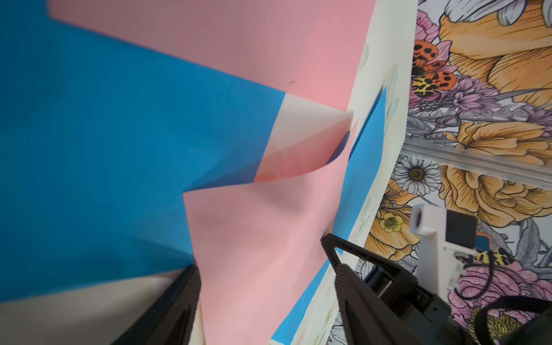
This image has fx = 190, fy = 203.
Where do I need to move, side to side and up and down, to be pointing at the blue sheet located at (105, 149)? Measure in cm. left: 4.7, up: 6.7
